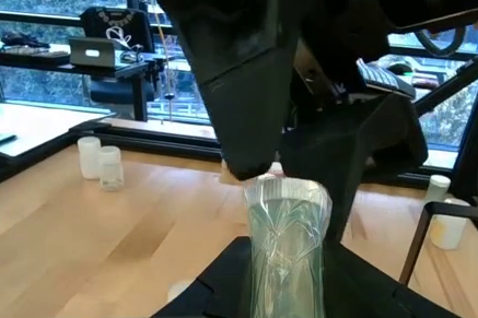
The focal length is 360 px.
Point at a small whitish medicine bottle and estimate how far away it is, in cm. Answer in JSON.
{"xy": [108, 154], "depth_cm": 52.9}
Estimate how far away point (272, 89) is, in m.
0.106
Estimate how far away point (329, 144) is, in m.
0.151
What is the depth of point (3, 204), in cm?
48.4
